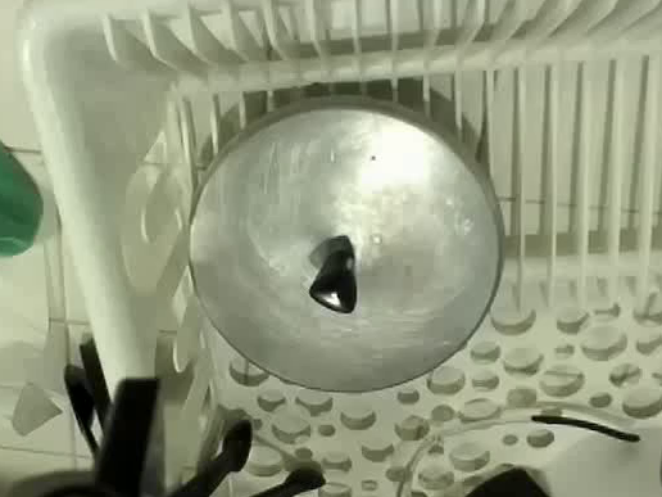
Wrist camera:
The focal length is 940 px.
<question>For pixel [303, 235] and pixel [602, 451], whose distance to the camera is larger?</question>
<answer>pixel [602, 451]</answer>
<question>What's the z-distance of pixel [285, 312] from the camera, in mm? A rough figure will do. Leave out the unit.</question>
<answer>476</answer>
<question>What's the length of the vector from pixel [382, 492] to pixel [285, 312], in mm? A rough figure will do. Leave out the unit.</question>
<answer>194</answer>
